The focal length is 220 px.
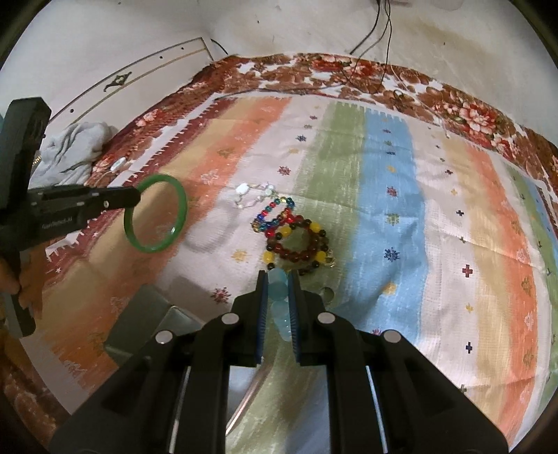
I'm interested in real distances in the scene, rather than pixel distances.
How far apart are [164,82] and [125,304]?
981 mm

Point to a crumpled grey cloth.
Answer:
(73, 153)

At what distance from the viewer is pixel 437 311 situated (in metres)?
0.20

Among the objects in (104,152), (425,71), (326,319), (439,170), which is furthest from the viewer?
(425,71)

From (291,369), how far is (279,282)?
137 millimetres

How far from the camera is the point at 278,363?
0.631 ft

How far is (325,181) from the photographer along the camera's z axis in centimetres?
34.9

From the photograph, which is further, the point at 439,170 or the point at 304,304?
the point at 439,170

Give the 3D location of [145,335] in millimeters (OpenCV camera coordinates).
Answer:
(-151, 124, 183)

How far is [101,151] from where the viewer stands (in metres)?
0.50

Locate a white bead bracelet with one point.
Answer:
(251,195)

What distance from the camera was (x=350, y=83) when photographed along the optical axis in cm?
62.9

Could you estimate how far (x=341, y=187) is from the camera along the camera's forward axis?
0.34 metres

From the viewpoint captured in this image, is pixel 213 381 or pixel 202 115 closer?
pixel 213 381

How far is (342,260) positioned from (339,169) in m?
0.18

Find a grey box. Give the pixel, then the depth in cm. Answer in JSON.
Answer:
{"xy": [146, 314], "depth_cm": 18.5}

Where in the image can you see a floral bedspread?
(470, 111)

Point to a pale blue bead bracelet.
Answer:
(279, 297)

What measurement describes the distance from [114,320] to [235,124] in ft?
1.63

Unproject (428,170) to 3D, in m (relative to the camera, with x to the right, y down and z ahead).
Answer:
(0.308, -0.113, 0.353)

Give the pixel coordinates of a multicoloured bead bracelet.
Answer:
(275, 213)

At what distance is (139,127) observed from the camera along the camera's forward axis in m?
0.57

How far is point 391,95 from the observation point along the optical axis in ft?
1.91
